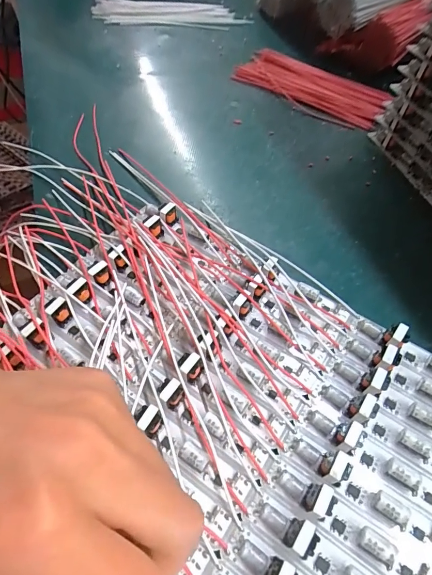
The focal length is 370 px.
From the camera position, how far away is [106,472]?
4.04 inches

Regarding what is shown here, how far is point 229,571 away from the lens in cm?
14.0

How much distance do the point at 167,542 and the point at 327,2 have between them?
1.333 feet

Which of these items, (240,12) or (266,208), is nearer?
(266,208)

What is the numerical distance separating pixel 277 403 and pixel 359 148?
0.22 meters

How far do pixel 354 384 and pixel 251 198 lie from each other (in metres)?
0.14

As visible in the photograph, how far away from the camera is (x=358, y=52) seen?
33.4 cm

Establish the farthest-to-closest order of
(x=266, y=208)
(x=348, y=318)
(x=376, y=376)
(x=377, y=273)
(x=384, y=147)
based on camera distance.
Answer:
(x=384, y=147)
(x=266, y=208)
(x=377, y=273)
(x=348, y=318)
(x=376, y=376)

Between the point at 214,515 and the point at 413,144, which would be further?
the point at 413,144

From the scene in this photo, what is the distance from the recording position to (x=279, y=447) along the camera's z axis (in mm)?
165

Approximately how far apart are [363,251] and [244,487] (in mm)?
157

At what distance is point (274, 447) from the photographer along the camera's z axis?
16.5cm

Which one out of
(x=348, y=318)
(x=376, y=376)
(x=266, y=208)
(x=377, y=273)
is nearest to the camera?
(x=376, y=376)

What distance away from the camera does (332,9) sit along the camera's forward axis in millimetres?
323

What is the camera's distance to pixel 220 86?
1.119 ft

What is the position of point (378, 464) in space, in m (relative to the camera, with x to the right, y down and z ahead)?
(0.071, 0.078, 0.161)

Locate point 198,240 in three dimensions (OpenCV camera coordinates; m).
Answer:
(-0.011, -0.029, 0.228)

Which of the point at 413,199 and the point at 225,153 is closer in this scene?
the point at 413,199

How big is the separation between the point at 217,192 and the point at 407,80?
0.15 m

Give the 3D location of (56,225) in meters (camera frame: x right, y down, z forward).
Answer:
(-0.103, -0.040, 0.237)

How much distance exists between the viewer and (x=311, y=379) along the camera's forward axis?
0.600 ft

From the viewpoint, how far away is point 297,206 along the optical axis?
25.6cm

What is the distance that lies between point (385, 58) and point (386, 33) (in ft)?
0.06
